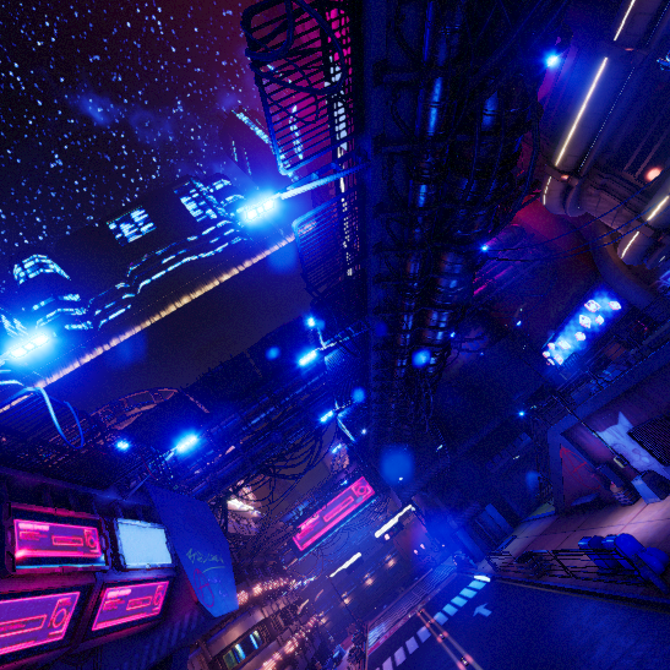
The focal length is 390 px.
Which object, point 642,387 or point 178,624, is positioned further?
point 642,387

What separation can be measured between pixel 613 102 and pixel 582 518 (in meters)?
20.6

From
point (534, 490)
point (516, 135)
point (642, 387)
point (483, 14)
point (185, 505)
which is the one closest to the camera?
point (483, 14)

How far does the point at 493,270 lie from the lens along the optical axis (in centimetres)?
3252

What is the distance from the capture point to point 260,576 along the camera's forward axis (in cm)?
3781

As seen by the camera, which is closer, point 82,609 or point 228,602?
point 82,609

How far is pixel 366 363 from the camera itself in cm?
1989

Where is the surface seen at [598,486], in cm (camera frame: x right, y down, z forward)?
(1423, 826, 2070)

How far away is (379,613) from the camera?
4946cm

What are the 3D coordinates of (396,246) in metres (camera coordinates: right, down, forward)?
(2.03, -2.89, 13.19)

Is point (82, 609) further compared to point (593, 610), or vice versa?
point (593, 610)

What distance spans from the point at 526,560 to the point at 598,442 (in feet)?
22.6

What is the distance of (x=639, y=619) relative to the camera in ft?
34.7

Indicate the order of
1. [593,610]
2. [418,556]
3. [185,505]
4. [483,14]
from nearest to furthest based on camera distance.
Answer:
[483,14] < [593,610] < [185,505] < [418,556]

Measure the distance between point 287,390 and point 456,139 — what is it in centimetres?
2131

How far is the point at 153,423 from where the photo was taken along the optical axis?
23.9m

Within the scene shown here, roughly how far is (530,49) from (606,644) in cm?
1484

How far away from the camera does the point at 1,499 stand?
933cm

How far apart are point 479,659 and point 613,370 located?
13.3 metres

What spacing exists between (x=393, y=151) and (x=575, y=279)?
94.5 feet

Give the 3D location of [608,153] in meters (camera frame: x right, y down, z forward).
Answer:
(12.01, -7.91, 17.64)

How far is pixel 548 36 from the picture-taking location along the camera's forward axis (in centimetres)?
766

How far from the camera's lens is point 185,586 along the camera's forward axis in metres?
14.5
